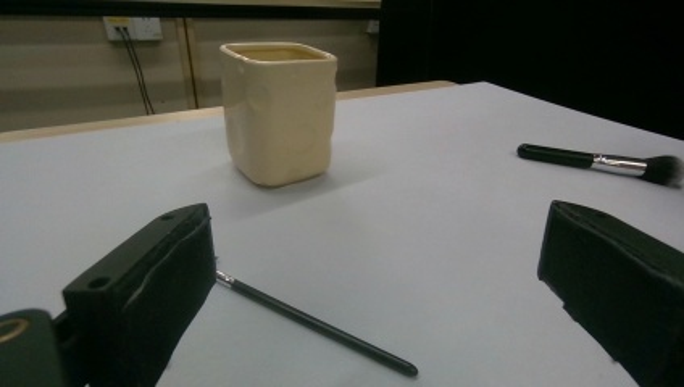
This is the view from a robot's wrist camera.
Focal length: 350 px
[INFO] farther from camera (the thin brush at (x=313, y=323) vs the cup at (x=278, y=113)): cup
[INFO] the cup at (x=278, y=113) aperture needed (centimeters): 9.5
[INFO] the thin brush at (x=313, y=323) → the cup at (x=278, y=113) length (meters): 0.159
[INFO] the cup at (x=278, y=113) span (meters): 0.136
